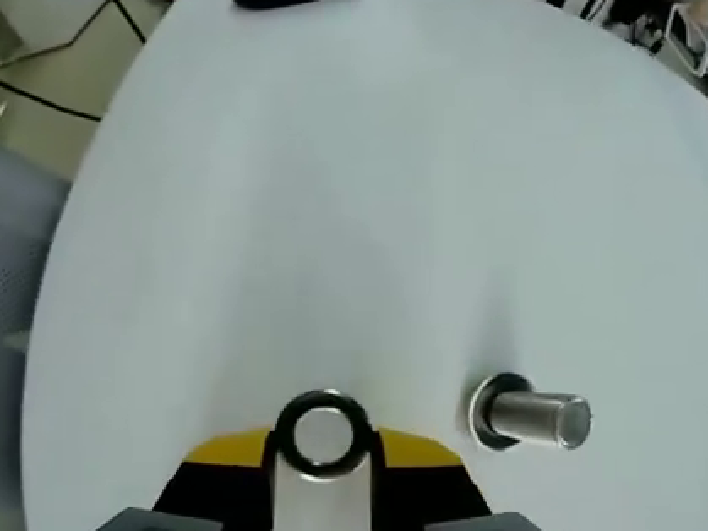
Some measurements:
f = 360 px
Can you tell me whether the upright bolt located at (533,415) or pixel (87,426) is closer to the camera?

The upright bolt located at (533,415).

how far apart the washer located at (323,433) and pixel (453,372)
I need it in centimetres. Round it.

7 cm.

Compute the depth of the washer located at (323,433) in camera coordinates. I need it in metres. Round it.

0.15 m.

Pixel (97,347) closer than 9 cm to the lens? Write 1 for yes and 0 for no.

0

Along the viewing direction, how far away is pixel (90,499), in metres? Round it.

0.12 m.

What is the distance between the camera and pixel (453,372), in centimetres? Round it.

16 cm.

